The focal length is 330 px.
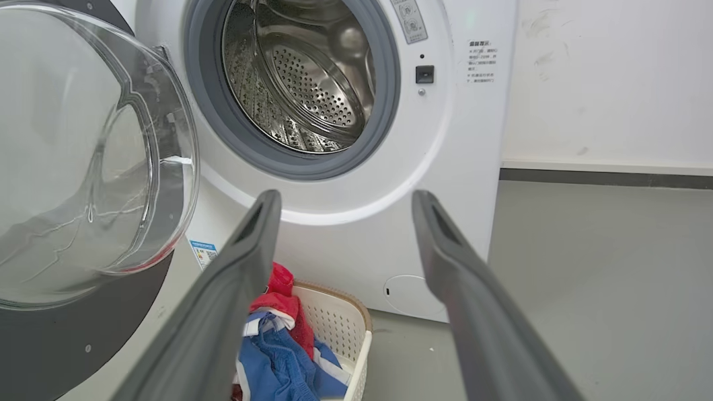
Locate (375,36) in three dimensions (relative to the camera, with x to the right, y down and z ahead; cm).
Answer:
(2.3, -20.2, 40.3)

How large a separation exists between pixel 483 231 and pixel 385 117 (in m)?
0.220

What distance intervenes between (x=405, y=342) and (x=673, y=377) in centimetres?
43.2

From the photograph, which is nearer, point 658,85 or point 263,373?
point 263,373

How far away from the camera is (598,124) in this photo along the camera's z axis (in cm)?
91.5

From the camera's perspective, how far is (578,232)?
2.799 ft

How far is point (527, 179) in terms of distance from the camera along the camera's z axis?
1.052 meters

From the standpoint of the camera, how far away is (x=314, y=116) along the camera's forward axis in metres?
0.889

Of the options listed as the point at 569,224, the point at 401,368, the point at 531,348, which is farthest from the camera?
the point at 569,224

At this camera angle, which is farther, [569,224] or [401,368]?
[569,224]

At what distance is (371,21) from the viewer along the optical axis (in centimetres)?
39.6

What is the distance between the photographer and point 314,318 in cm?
61.4

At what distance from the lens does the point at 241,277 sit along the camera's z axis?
0.081 m

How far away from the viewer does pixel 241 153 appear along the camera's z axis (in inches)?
22.51

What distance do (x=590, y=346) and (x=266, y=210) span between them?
720mm

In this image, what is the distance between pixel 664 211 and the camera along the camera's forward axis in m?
0.874

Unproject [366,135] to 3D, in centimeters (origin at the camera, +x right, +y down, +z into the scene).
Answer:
(1.3, -9.5, 48.1)

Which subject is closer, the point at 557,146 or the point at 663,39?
the point at 663,39

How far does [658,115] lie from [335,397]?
3.368 ft

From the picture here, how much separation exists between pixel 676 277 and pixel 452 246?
901mm

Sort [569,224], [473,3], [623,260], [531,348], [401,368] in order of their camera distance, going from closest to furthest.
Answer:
[531,348] < [473,3] < [401,368] < [623,260] < [569,224]

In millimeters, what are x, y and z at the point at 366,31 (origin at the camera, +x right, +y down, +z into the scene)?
(12, -210, 405)

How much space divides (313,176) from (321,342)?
1.020ft
